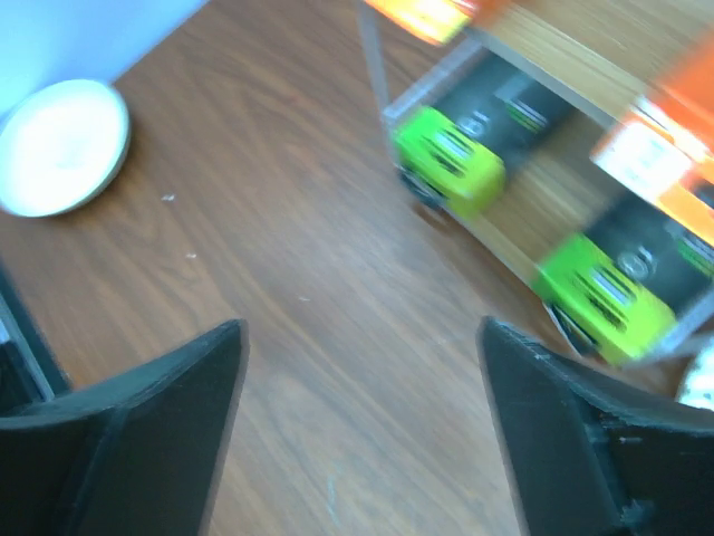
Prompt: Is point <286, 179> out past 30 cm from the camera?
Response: yep

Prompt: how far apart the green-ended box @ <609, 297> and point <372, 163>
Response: 28.0 cm

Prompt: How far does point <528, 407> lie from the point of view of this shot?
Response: 10.7 cm

